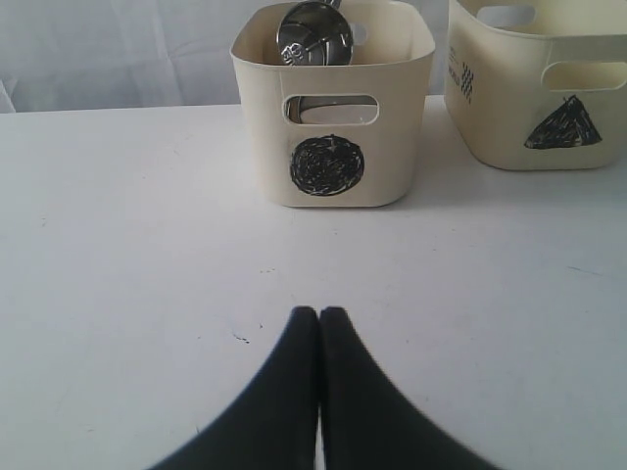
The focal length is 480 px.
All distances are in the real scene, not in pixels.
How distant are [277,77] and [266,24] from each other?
191mm

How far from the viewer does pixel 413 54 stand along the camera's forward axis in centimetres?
51.1

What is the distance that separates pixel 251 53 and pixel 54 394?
0.339 metres

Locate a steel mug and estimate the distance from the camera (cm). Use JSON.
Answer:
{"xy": [314, 35], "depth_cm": 47.6}

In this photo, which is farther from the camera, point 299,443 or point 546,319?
point 546,319

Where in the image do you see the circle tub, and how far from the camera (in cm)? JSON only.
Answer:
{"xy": [333, 127], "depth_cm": 40.5}

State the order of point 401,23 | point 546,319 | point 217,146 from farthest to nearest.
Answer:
point 217,146 → point 401,23 → point 546,319

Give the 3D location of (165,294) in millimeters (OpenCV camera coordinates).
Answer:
(-116, 64, 380)

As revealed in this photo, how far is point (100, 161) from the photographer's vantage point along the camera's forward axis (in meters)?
0.575

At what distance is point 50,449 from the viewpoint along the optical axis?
0.915ft

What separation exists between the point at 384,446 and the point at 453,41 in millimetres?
583

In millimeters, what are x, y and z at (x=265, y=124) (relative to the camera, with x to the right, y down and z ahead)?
(-41, -76, 414)

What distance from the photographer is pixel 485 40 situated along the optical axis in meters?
0.465

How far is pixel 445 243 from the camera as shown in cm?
41.9

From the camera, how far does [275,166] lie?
1.444ft

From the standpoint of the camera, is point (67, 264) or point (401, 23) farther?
point (401, 23)

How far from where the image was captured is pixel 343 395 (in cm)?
7.8

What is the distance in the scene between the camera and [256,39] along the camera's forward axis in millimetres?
507

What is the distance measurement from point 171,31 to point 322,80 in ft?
1.421
